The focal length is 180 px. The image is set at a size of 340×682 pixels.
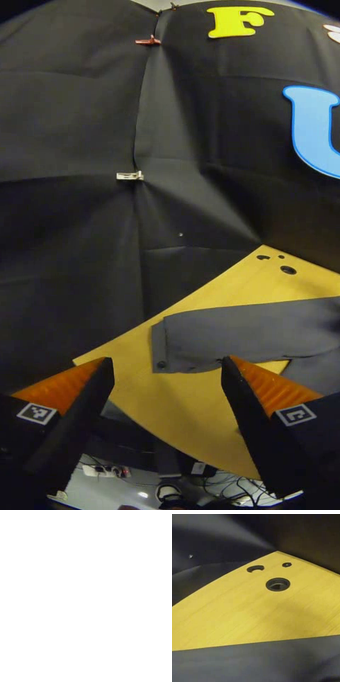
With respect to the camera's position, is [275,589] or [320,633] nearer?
[320,633]

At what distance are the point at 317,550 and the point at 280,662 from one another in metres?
0.306

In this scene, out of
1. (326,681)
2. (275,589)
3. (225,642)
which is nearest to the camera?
(326,681)

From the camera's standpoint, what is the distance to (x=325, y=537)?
1.144 feet

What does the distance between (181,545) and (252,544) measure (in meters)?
0.335

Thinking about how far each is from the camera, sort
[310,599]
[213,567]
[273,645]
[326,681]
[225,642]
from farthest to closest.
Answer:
[213,567]
[310,599]
[225,642]
[273,645]
[326,681]

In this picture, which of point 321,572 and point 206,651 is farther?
point 321,572

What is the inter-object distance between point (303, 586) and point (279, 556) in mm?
175

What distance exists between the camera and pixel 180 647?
32.3 cm

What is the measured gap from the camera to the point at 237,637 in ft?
1.016

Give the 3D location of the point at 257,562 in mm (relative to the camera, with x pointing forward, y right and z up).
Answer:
(524, 0, 119)

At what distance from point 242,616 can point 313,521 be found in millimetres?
268

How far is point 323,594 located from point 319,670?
19.8cm

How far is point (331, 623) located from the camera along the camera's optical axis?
0.289m

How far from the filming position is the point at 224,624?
1.150ft

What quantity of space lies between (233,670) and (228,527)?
0.575 m

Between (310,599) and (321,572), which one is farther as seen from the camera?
(321,572)

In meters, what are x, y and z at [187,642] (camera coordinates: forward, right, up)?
(0.332, -0.144, -0.090)

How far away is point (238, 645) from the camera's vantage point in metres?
0.279

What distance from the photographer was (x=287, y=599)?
36.4cm

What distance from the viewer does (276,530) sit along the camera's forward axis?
1.526ft

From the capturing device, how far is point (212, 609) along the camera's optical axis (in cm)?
39.8

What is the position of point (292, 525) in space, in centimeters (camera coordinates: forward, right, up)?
(40.1, 7.4, 20.3)
